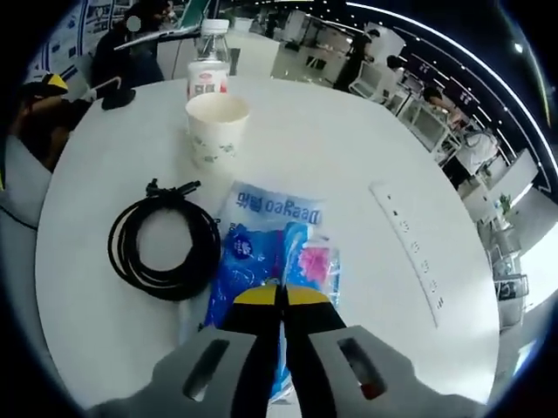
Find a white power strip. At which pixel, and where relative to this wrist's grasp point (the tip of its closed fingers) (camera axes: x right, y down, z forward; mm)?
(410,248), offset (200, 16, 117)

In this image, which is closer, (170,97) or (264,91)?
(170,97)

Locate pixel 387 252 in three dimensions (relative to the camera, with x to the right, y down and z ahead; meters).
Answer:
(0.151, 0.068, 0.226)

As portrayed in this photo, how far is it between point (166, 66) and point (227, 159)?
168.8 cm

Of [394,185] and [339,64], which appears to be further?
[339,64]

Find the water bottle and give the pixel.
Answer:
(208, 65)

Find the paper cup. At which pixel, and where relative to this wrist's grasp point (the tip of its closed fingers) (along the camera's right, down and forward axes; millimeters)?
[217,126], offset (-72, -130, 28)

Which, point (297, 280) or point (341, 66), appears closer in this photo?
point (297, 280)

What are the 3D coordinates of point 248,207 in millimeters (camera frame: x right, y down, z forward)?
(-35, 2, 192)

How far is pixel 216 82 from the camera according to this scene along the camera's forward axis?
0.176m

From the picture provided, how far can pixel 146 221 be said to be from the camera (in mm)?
159

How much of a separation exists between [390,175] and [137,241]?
1.445ft

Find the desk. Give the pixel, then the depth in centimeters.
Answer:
(349,148), 34.5 centimeters

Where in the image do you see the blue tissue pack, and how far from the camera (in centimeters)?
[266, 252], 14.3 centimeters

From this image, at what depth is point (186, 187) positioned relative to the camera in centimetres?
17.3

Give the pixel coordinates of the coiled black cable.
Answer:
(164, 237)

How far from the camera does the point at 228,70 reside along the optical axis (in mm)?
178

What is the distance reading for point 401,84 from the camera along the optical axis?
217.7 centimetres

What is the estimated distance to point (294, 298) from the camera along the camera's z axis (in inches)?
3.44

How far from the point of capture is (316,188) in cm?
25.3

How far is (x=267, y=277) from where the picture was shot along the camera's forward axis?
0.437 feet

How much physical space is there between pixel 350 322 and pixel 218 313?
0.137m

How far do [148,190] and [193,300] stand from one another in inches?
4.84
